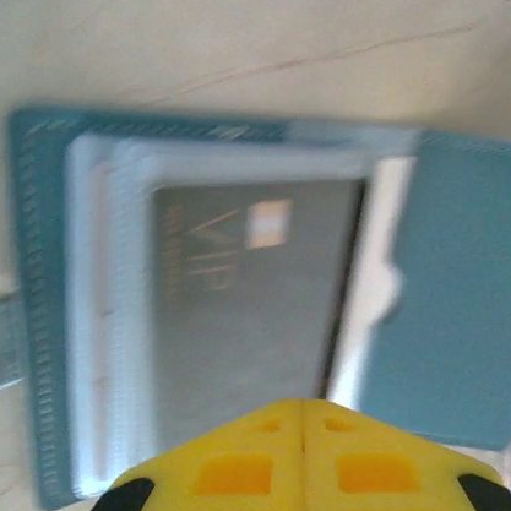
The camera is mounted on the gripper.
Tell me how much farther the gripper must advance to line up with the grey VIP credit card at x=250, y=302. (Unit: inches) about 1.4 in
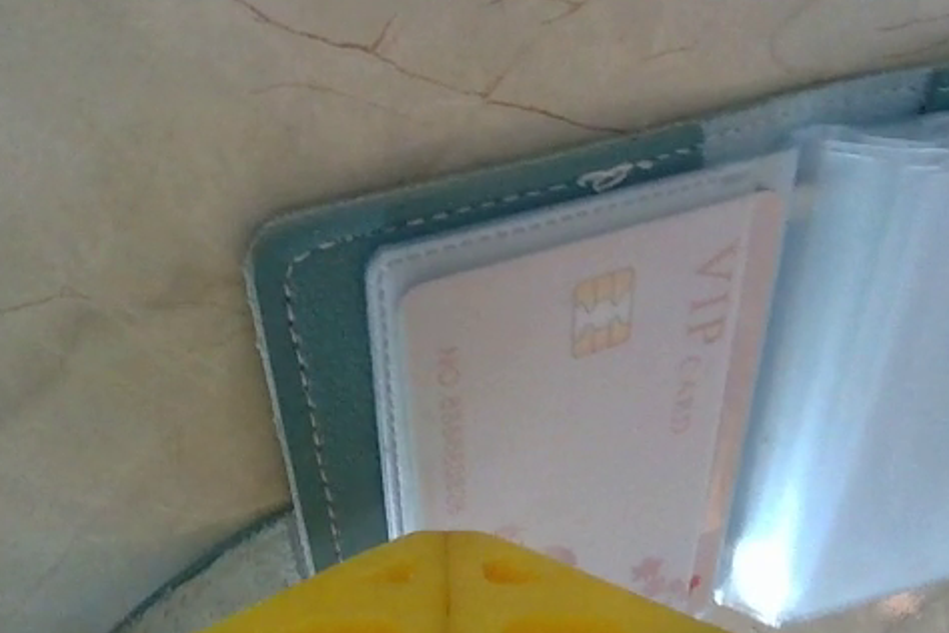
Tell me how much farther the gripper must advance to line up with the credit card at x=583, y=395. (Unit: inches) about 0.7 in
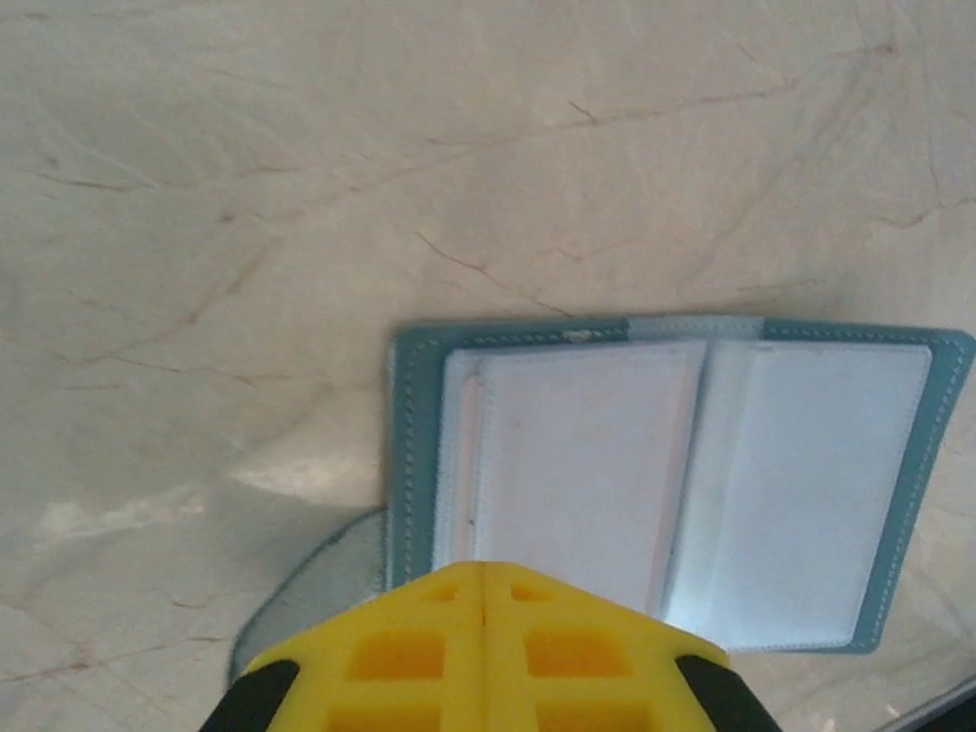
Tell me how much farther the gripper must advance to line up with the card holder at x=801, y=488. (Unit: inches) about 2.5 in
